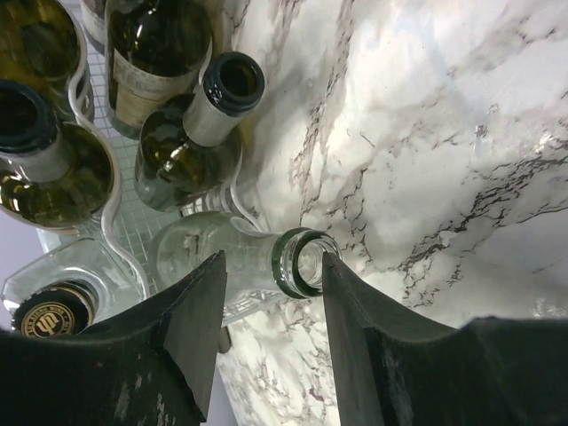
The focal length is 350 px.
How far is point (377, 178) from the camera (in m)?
0.166
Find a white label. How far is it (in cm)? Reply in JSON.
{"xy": [143, 90], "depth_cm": 28.3}
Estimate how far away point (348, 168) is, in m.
0.182
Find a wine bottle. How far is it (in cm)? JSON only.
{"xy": [158, 39], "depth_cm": 24.3}
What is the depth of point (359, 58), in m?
0.154
